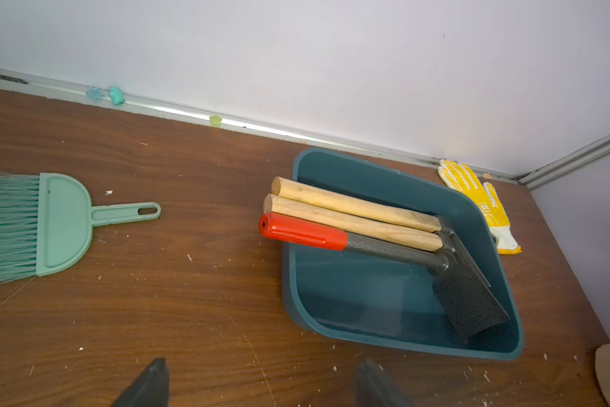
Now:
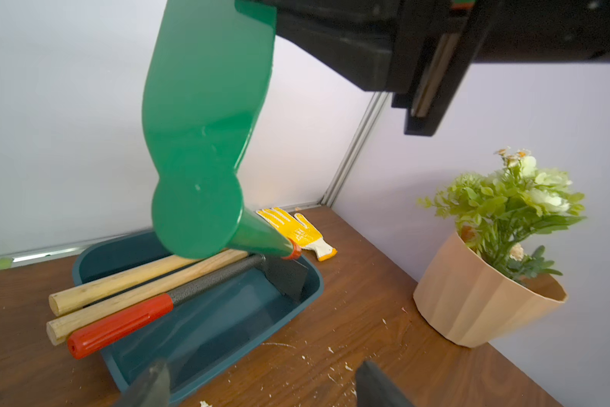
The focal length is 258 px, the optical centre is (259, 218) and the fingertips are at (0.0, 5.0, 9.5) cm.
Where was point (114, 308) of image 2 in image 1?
[312, 217]
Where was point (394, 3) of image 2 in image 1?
out of view
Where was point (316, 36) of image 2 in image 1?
out of view
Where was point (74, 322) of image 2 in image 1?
[286, 208]
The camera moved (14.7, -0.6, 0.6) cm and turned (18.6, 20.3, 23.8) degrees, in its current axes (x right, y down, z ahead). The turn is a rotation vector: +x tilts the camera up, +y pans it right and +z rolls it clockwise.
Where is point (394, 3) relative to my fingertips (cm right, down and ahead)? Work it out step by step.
Same point in image 1: out of view, so can't triangulate
Estimated depth ≈ 7.9 cm
Right of the camera ≈ 4.1 cm
Down from the camera ≈ -6.2 cm
Offset = (right, down, depth) - fingertips = (4.1, -6.2, 7.9) - (0.0, 5.0, 9.5) = (4.1, -11.2, -1.6) cm
Between the fingers? no
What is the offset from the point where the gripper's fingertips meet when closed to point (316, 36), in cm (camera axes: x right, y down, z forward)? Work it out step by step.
Same point in image 1: out of view, so can't triangulate
Estimated depth ≈ 10.2 cm
Right of the camera ≈ 2.3 cm
Down from the camera ≈ -6.7 cm
Offset = (right, down, depth) - fingertips = (2.3, -6.7, 10.2) - (0.0, 5.0, 9.5) = (2.3, -11.7, 0.7) cm
Between the fingers? no
